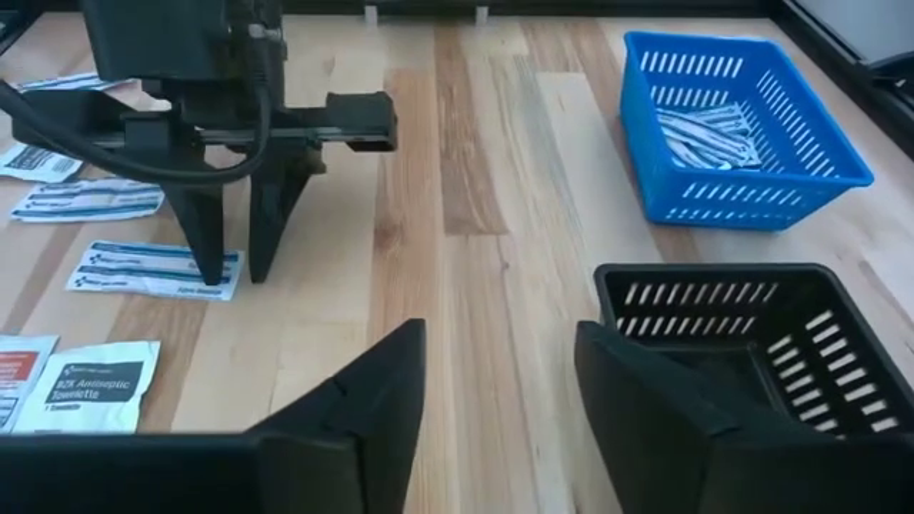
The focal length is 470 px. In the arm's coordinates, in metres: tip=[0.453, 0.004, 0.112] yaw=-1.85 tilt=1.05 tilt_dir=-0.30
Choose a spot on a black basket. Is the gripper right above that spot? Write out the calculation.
Black basket: at (743, 343)
Where the gripper would land: (472, 478)
Gap right in the picture ≈ 0.144 m
Gap up in the picture ≈ 0.065 m
Picture right, in the arm's axes = (cos(yaw), sin(yaw)) = (cos(-1.85), sin(-1.85)) = (-0.276, -0.961)
Picture up, in the arm's axes = (-sin(yaw), cos(yaw)) = (0.961, -0.276)
Move = gap right × picture right + gap up × picture up = 0.144 × (-0.276, -0.961) + 0.065 × (0.961, -0.276) = (0.023, -0.156) m
New position = tip + move = (0.453, 0.004) + (0.023, -0.156) = (0.476, -0.152) m
Distance to move = √(0.023² + (-0.156)²) = 0.158 m
Lined up (within 0.02 m)? 0.158 ≥ 0.02, so no
